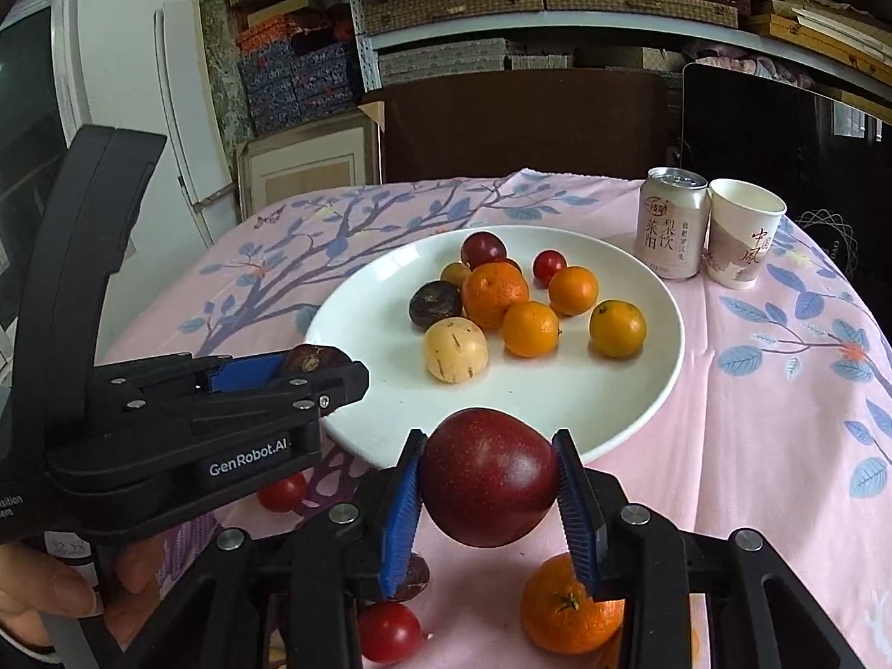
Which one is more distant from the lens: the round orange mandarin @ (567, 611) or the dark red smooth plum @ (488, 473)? The round orange mandarin
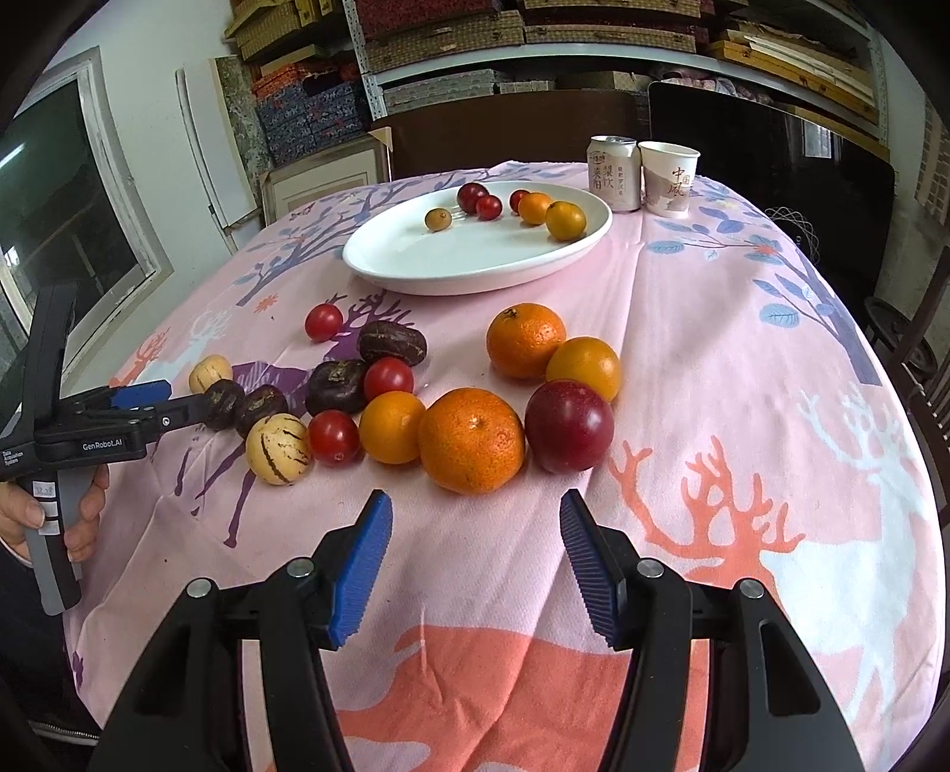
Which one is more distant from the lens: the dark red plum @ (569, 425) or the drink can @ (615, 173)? The drink can
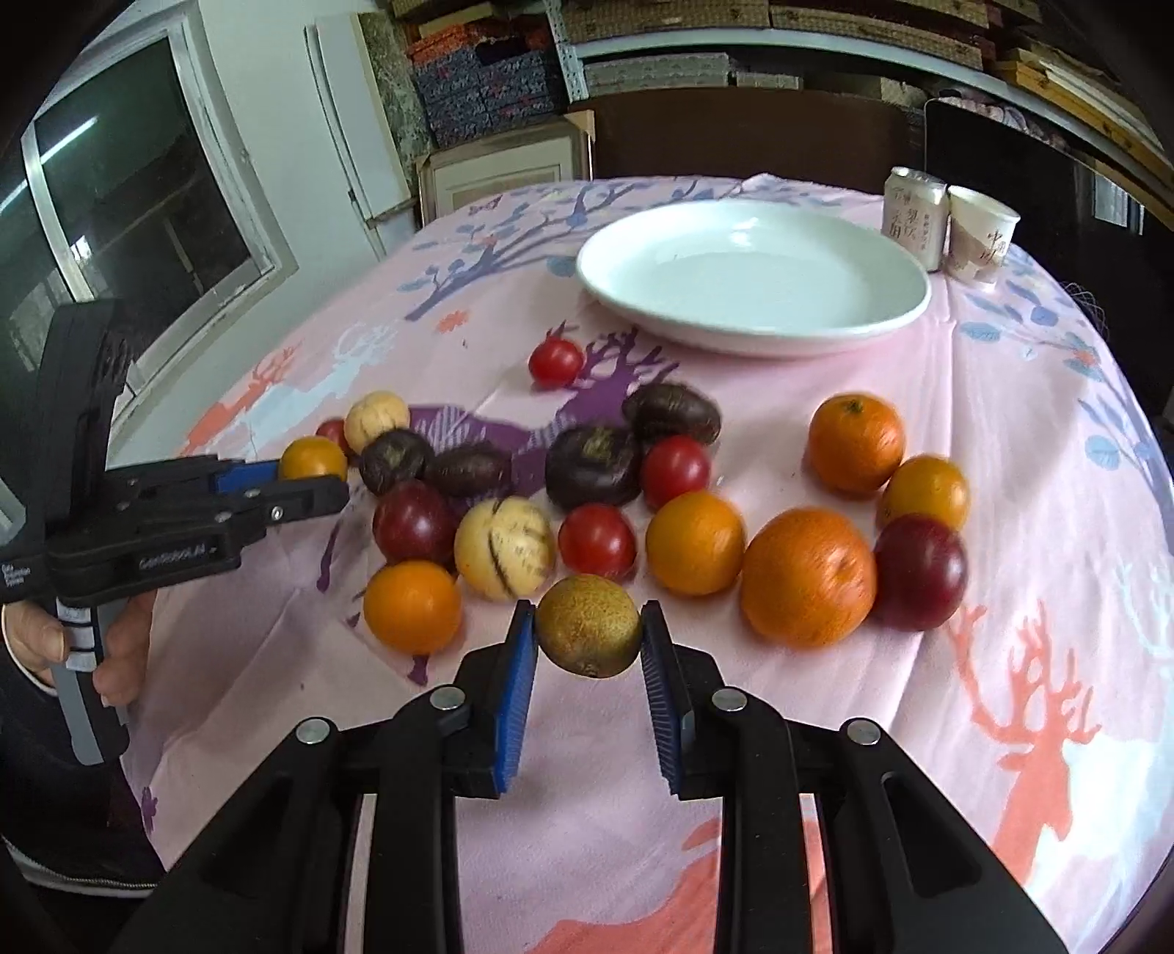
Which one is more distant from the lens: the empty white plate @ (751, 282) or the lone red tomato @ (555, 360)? The empty white plate
